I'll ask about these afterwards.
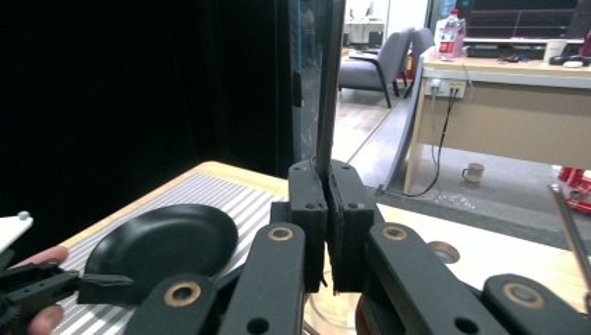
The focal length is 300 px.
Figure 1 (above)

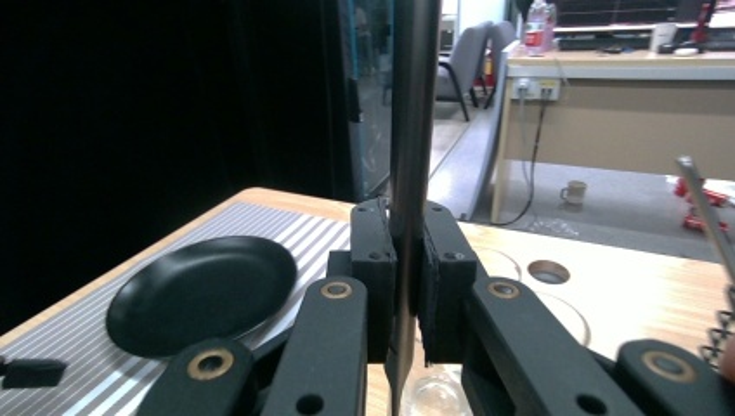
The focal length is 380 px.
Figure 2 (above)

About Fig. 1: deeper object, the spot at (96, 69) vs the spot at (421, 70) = spot at (421, 70)
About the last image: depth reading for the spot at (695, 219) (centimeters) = 168.8
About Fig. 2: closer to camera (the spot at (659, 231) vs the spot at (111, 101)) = spot at (111, 101)
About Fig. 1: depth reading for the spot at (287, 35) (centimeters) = 139.6
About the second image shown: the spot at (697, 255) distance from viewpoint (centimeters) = 149.4
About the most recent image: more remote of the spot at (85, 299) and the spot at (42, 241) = spot at (42, 241)
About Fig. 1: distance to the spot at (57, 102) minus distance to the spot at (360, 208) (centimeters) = 94.2
